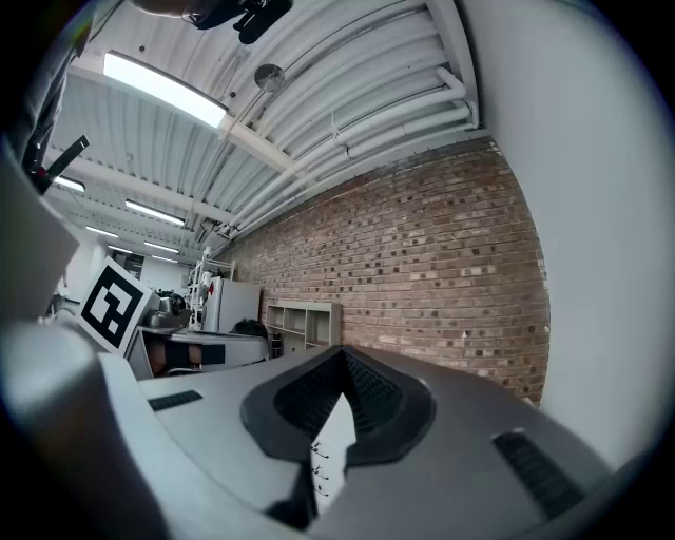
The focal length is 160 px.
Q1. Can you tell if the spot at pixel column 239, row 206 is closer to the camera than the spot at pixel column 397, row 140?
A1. No.

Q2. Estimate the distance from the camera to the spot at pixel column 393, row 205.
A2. Approximately 46.0in.

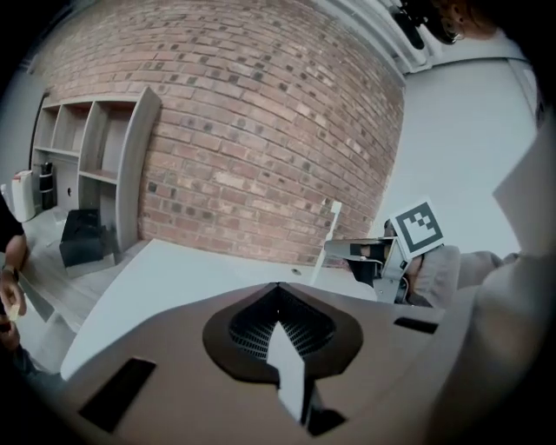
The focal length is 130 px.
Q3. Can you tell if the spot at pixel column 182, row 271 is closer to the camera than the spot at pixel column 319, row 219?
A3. Yes.

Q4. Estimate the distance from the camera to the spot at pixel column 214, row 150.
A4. Approximately 17.5in.

